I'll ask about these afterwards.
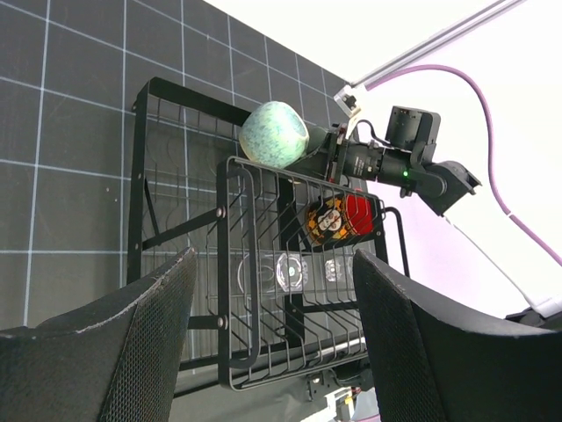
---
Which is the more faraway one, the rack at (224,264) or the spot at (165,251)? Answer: The spot at (165,251)
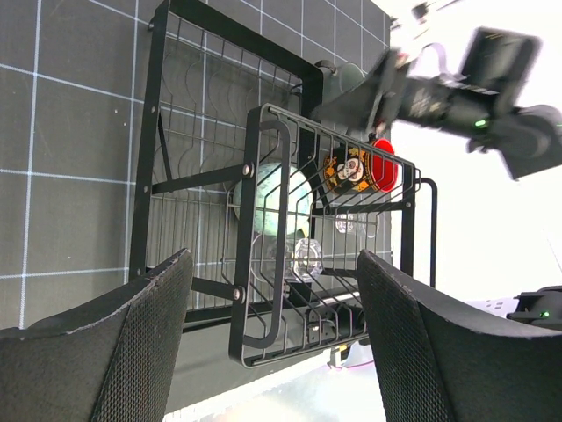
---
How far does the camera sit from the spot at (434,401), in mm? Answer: 76 millimetres
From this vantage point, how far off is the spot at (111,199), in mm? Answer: 422 millimetres
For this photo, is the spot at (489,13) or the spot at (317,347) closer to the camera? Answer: The spot at (317,347)
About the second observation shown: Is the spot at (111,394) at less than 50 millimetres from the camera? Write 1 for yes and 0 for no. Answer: 0
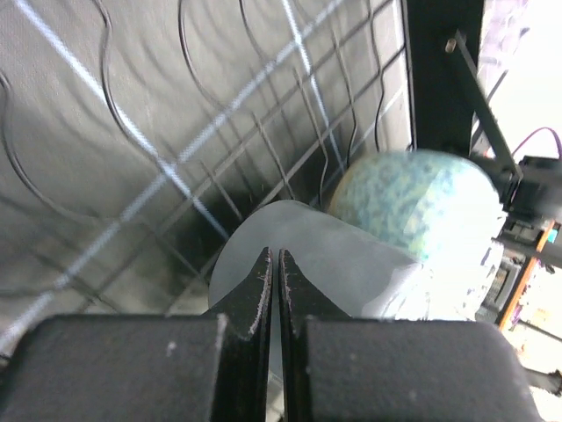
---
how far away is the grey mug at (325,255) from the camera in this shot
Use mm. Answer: 143 millimetres
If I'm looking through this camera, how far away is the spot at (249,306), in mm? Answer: 85 millimetres
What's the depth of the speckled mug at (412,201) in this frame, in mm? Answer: 195 millimetres
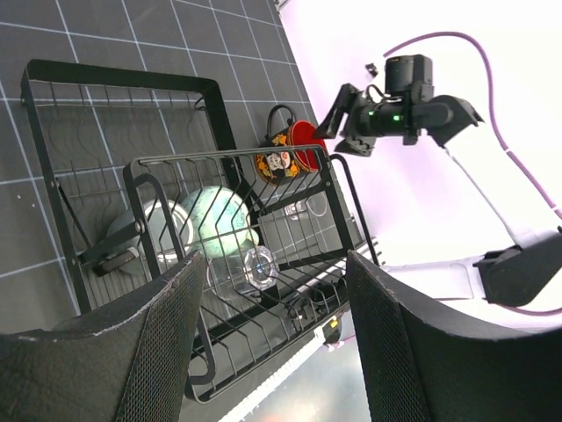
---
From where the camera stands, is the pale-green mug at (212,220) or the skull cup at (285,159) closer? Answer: The pale-green mug
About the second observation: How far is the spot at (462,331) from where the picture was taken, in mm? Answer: 64 millimetres
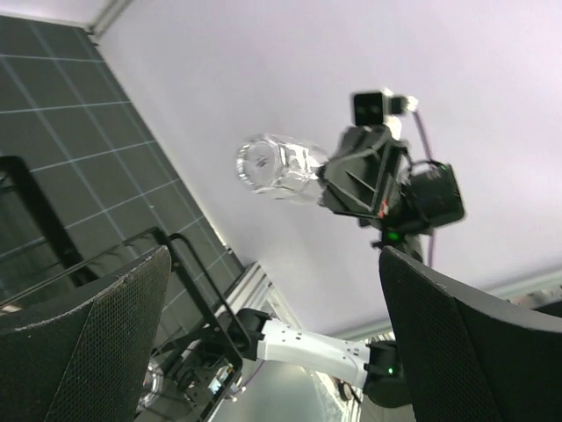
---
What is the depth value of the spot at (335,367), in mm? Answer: 592 millimetres
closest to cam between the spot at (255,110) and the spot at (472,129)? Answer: The spot at (472,129)
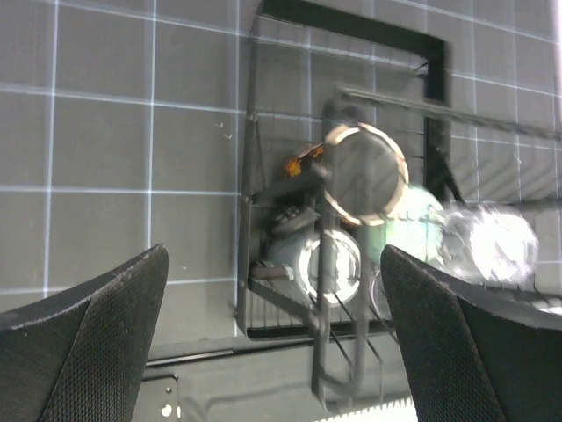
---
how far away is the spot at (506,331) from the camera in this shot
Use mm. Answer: 69 millimetres
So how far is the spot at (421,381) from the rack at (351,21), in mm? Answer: 468 millimetres
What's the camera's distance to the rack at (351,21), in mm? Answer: 457 millimetres
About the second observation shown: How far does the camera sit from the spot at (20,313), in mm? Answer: 357 millimetres
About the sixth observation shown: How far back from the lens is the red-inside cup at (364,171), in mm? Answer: 350 millimetres
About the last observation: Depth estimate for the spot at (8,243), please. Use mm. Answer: 357 millimetres
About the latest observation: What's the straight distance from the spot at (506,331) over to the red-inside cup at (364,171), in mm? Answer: 291 millimetres
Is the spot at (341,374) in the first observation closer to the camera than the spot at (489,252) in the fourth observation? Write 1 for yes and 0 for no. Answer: 0
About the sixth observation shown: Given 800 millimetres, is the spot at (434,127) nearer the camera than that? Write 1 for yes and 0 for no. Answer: 1
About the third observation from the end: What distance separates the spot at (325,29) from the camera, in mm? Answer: 911 millimetres
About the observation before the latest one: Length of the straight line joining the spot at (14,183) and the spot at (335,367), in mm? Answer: 583 millimetres
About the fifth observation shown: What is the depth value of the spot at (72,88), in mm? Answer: 702 millimetres
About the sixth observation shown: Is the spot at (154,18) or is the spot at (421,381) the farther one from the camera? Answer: The spot at (154,18)
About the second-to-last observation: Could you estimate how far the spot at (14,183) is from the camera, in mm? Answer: 501 millimetres
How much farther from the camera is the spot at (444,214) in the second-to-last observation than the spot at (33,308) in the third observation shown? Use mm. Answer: 274 millimetres
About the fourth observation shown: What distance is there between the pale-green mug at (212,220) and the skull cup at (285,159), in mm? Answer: 243 millimetres
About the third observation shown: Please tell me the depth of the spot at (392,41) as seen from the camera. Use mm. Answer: 275 millimetres
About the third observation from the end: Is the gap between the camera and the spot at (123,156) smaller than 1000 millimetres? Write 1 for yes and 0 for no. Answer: 1
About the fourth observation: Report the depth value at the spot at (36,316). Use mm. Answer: 404 millimetres
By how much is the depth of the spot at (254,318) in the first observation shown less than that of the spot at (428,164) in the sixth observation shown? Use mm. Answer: 212 millimetres
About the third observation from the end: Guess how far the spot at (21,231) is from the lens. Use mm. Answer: 414 millimetres
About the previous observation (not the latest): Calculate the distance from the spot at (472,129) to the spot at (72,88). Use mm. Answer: 820 millimetres
